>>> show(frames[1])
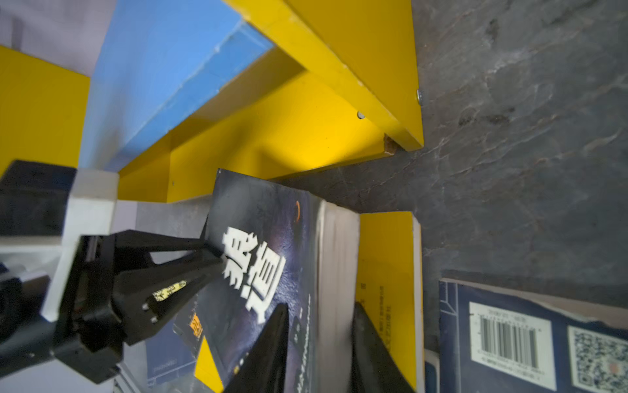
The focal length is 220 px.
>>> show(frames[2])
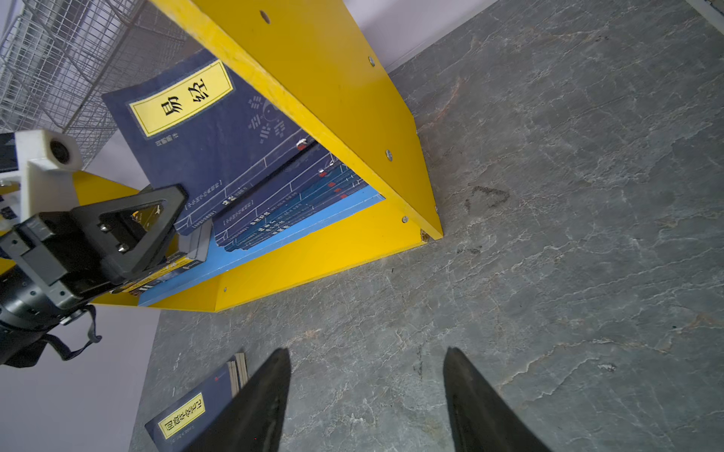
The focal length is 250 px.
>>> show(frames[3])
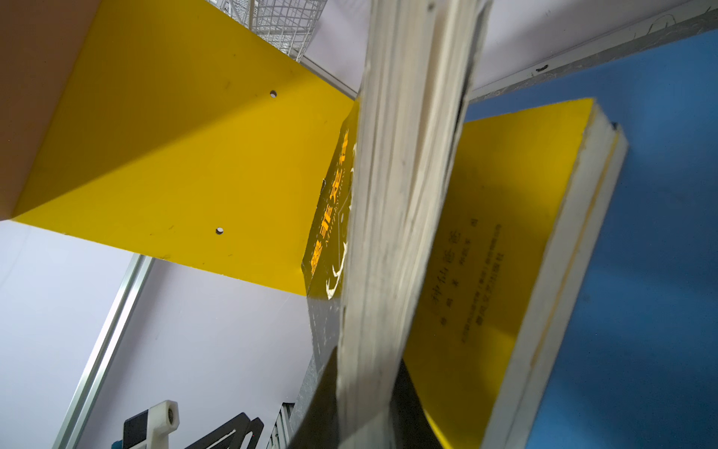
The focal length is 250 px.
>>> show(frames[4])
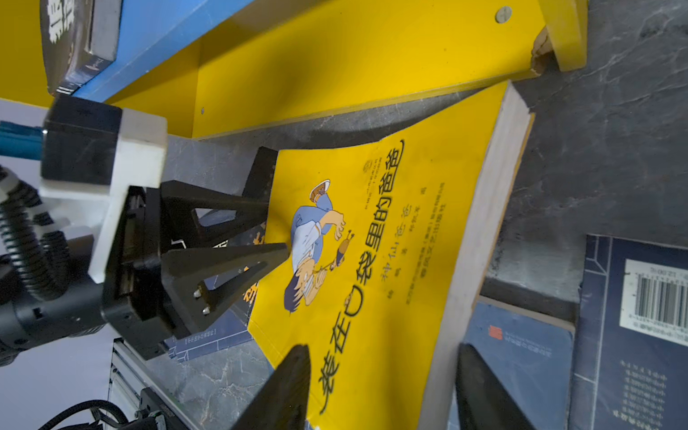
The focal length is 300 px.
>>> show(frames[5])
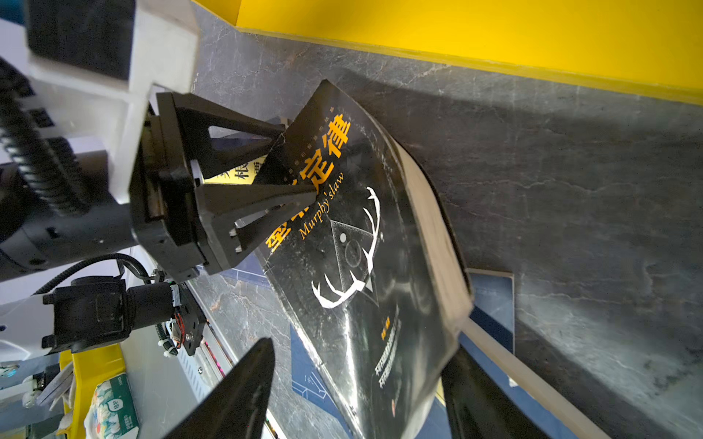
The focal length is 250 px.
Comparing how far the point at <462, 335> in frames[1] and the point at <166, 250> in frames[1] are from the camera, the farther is the point at <166, 250> in frames[1].
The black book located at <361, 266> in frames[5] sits 0.151m from the camera.
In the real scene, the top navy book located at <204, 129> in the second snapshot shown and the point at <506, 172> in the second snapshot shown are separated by 0.325m, point to point.
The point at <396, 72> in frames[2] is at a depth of 0.473m.
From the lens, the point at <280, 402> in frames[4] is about 0.080m away.
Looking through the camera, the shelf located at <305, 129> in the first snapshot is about 0.228m away.
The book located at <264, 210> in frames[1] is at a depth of 0.162m.
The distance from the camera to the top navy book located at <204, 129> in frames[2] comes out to 0.232m.
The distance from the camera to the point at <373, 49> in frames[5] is 0.203m.
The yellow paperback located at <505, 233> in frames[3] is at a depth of 0.096m.
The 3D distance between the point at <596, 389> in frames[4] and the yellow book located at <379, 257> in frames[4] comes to 0.125m.
